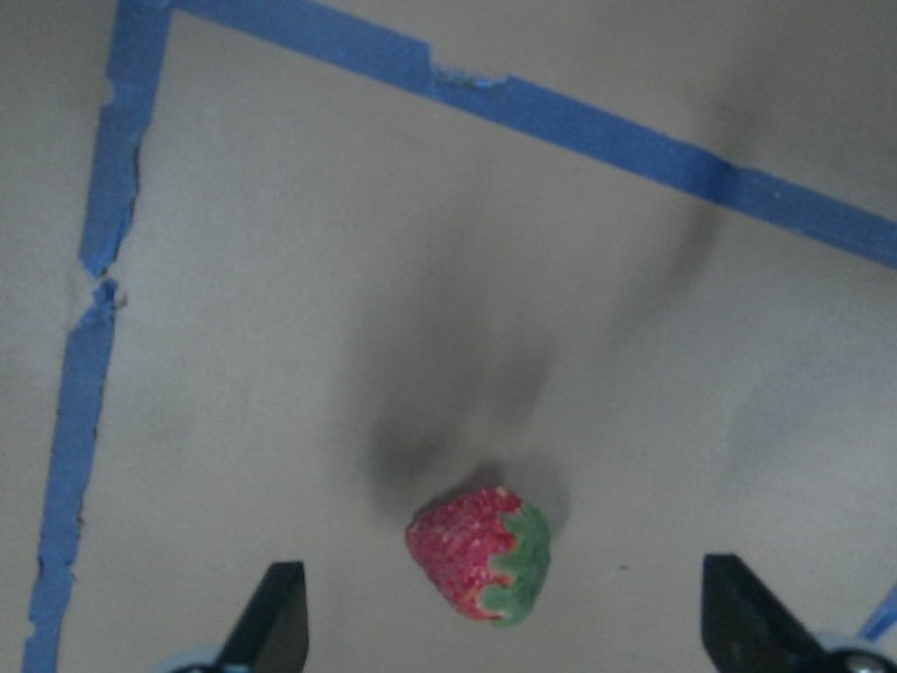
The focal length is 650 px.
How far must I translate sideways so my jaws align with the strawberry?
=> left: 0.006 meters
